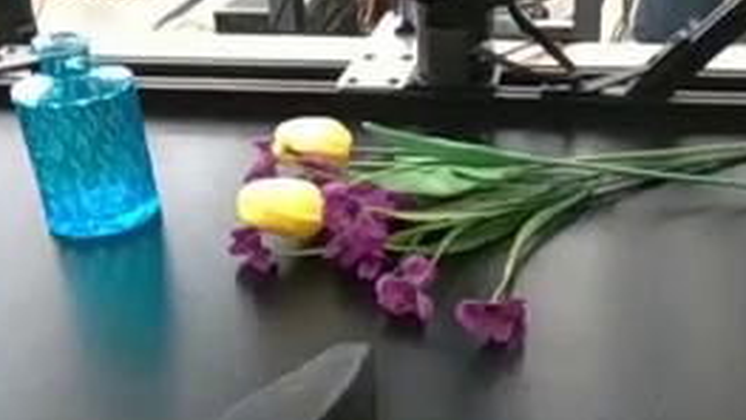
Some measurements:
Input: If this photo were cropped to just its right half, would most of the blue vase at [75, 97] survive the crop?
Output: no
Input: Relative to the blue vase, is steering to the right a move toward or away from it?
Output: away from
